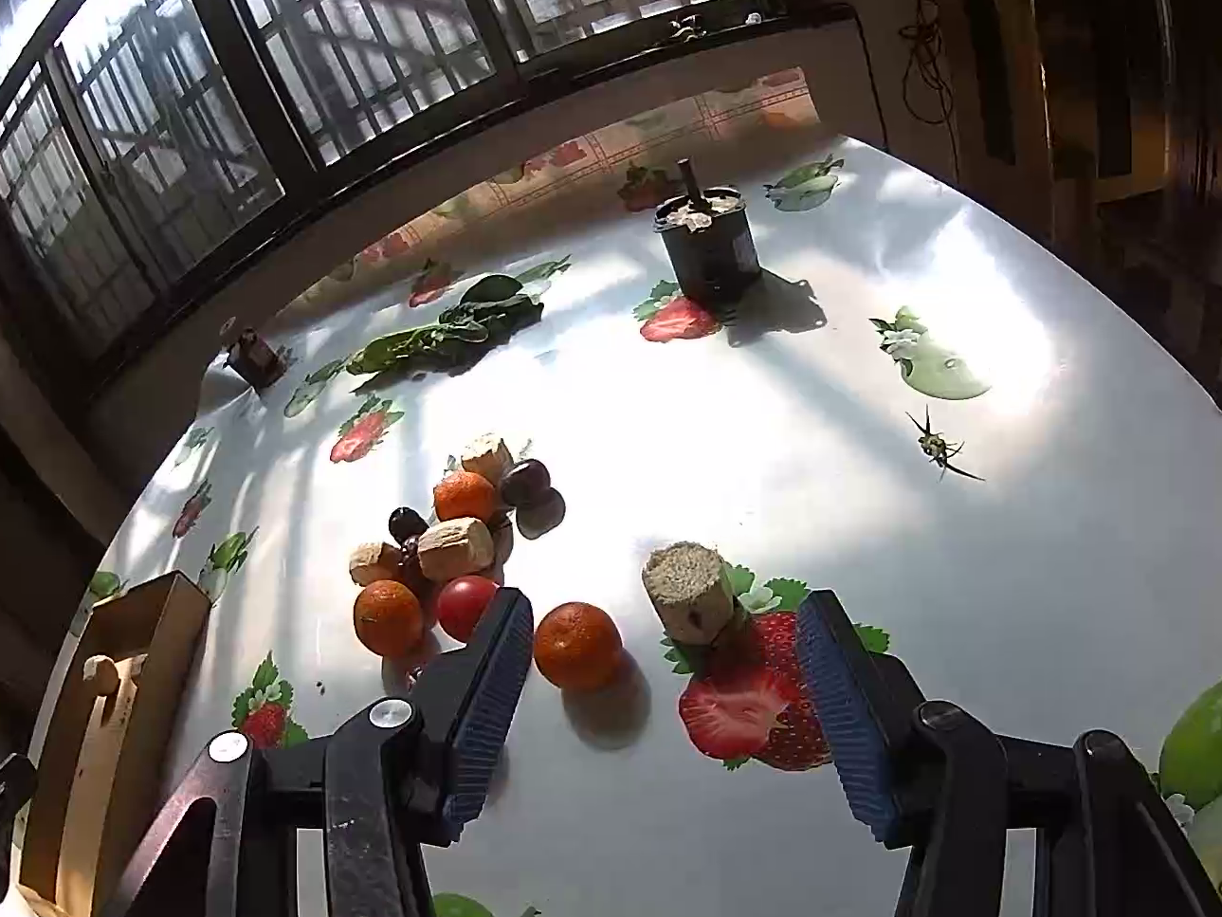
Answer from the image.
- If you measured the beige chunk located at x=694, y=599 with a tape, what would you get along its longest side?
A: 1.0 cm B: 3.8 cm C: 0.5 cm D: 1.9 cm
- B
- Say the depth of the beige chunk located at x=694, y=599.
A: 19.2 cm B: 60.7 cm C: 34.1 cm D: 10.8 cm
- A
- At what distance from the camera does the red tomato located at x=462, y=604 appear?
A: 62.8 cm B: 105.2 cm C: 22.4 cm D: 37.5 cm
- C
